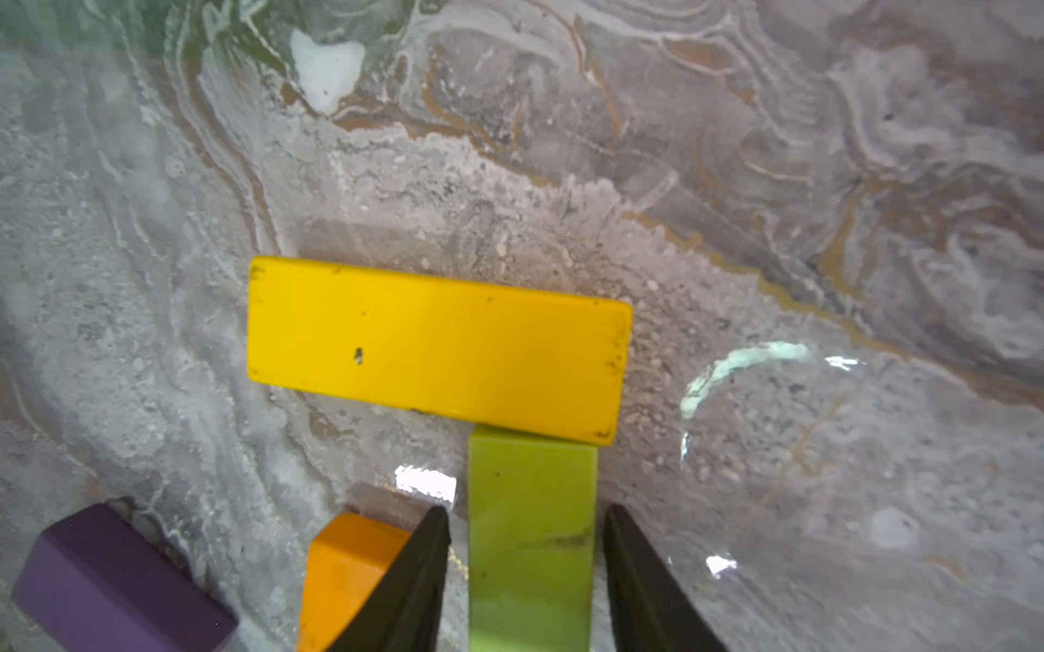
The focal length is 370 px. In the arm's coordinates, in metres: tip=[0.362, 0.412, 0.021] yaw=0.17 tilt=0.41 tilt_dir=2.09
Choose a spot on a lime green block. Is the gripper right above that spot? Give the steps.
Lime green block: pixel (530, 476)
Spot straight below the gripper: (524, 528)
Offset right in the picture: about 0.003 m
Offset up in the picture: about 0.018 m
Picture right, in the arm's axes = (cos(yaw), sin(yaw)) = (cos(0.17), sin(0.17)) = (0.986, 0.169)
Picture up, in the arm's axes = (-sin(yaw), cos(yaw)) = (-0.169, 0.986)
Move = offset right * picture right + offset up * picture up = 0.003 * (0.986, 0.169) + 0.018 * (-0.169, 0.986) = (0.000, 0.018) m
New position = tip + move = (0.362, 0.412) + (0.000, 0.018) = (0.362, 0.430) m
Length of the move = sqrt(0.000^2 + 0.018^2) = 0.018 m
Lined up (within 0.02 m)? 0.018 < 0.02, so yes
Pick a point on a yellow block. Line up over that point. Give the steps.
Yellow block: pixel (502, 356)
Spot straight below the gripper: (524, 528)
Offset right in the picture: about -0.003 m
Offset up in the picture: about 0.044 m
Picture right, in the arm's axes = (cos(yaw), sin(yaw)) = (cos(0.17), sin(0.17)) = (0.986, 0.169)
Picture up, in the arm's axes = (-sin(yaw), cos(yaw)) = (-0.169, 0.986)
Move = offset right * picture right + offset up * picture up = -0.003 * (0.986, 0.169) + 0.044 * (-0.169, 0.986) = (-0.010, 0.043) m
New position = tip + move = (0.362, 0.412) + (-0.010, 0.043) = (0.352, 0.455) m
Length of the move = sqrt((-0.010)^2 + 0.043^2) = 0.044 m
Lined up before moving (within 0.02 m)? 0.044 >= 0.02, so no
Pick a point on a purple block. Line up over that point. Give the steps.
Purple block: pixel (99, 589)
Spot straight below the gripper: (524, 528)
Offset right in the picture: about -0.124 m
Offset up in the picture: about -0.024 m
Picture right, in the arm's axes = (cos(yaw), sin(yaw)) = (cos(0.17), sin(0.17)) = (0.986, 0.169)
Picture up, in the arm's axes = (-sin(yaw), cos(yaw)) = (-0.169, 0.986)
Move = offset right * picture right + offset up * picture up = -0.124 * (0.986, 0.169) + (-0.024) * (-0.169, 0.986) = (-0.118, -0.045) m
New position = tip + move = (0.362, 0.412) + (-0.118, -0.045) = (0.244, 0.367) m
Length of the move = sqrt((-0.118)^2 + (-0.045)^2) = 0.126 m
Lined up before moving (within 0.02 m)? 0.126 >= 0.02, so no
